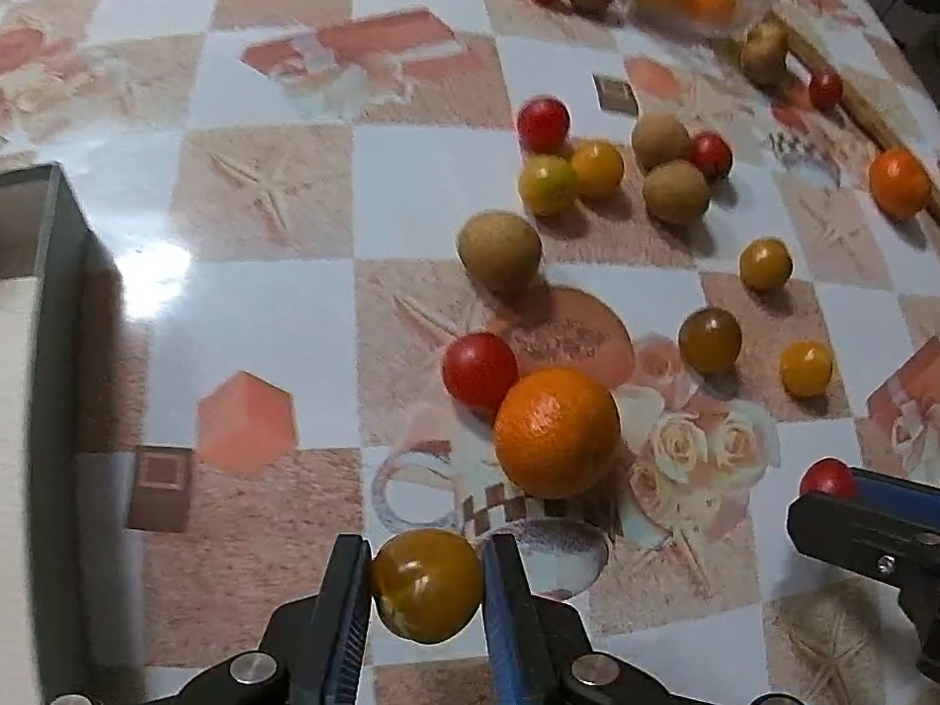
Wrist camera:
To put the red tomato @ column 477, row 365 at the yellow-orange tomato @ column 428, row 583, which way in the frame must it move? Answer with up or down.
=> Down.
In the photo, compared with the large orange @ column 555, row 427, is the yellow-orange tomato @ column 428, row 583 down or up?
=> Down.
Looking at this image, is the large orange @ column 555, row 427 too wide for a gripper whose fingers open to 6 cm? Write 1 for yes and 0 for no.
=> 0
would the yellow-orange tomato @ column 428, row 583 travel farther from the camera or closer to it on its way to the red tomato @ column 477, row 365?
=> Farther.
